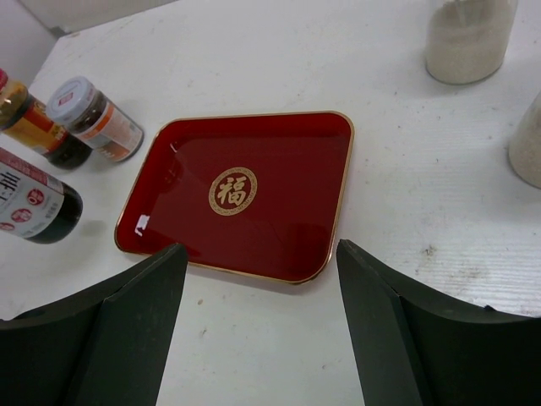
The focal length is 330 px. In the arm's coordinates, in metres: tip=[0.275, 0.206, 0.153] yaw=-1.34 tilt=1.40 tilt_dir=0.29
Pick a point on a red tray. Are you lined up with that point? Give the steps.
Red tray: pixel (243, 189)
Spot straight below the gripper: (332, 310)
Gap right in the image: about -0.077 m
Gap up in the image: about 0.125 m
Image right, in the arm's axes = (cos(yaw), sin(yaw)) = (cos(-1.34), sin(-1.34)) = (0.229, -0.973)
Image up, in the arm's axes = (-sin(yaw), cos(yaw)) = (0.973, 0.229)
Move = gap right * image right + gap up * image up = -0.077 * (0.229, -0.973) + 0.125 * (0.973, 0.229) = (0.104, 0.104) m
Goal = tip + move = (0.275, 0.206) + (0.104, 0.104) = (0.379, 0.310) m
Distance to move = sqrt(0.104^2 + 0.104^2) = 0.147 m
Lined up (within 0.02 m)? 0.147 >= 0.02, so no
